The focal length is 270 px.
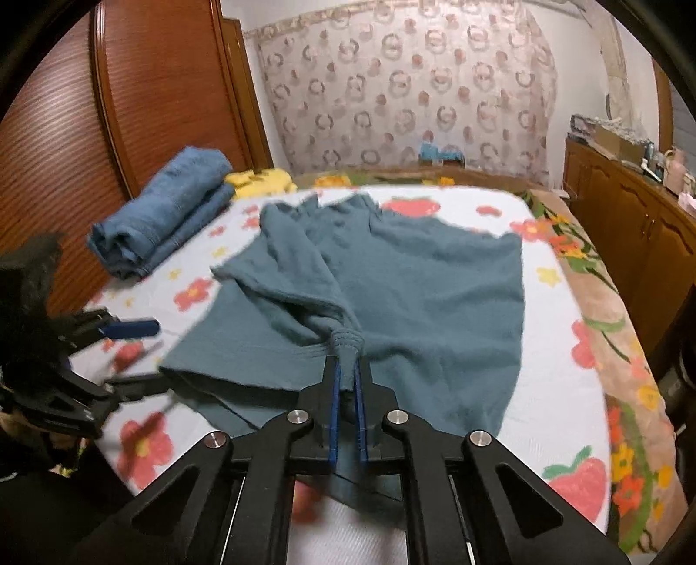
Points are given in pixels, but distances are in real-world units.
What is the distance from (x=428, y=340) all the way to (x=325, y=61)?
199.9 centimetres

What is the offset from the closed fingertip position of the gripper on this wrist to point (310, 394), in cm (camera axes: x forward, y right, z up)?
(-4.0, -1.2, 0.5)

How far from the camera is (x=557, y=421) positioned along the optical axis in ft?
0.312

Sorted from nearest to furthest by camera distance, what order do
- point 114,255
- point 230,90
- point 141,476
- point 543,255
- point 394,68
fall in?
point 141,476
point 543,255
point 114,255
point 230,90
point 394,68

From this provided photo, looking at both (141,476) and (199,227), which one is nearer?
(141,476)

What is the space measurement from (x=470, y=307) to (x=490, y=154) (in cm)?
183.6

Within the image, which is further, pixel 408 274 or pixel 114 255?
pixel 114 255

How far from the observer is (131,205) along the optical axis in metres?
0.320

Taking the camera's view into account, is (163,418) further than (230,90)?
No

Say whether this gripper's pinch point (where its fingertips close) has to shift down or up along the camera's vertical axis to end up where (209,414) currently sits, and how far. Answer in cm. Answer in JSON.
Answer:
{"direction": "down", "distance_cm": 3.1}

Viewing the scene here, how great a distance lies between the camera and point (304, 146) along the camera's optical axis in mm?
1790

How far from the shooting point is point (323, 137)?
5.635 ft

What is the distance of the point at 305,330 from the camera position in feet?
0.533

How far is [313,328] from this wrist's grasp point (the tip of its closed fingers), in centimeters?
4.2

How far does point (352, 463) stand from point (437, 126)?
1901 mm

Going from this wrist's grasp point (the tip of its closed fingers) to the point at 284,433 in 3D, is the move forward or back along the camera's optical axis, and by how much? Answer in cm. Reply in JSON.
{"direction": "back", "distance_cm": 5.9}

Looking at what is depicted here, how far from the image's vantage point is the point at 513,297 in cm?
15.8

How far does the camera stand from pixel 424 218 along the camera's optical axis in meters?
0.253

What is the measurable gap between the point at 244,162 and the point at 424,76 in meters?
1.231

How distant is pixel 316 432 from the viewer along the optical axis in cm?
7.4

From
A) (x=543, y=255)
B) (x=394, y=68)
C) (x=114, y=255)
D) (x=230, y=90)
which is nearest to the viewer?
(x=543, y=255)

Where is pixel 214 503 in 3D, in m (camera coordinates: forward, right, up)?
(0.049, -0.031, -0.049)

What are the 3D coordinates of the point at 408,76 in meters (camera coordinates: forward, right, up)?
(1.309, 0.402, 1.388)

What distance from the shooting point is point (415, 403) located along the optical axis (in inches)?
4.70

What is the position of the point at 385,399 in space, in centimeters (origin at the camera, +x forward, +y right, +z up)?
(8.8, 1.4, -3.3)

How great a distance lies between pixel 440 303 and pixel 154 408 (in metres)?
0.199

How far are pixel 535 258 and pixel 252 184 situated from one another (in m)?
1.026
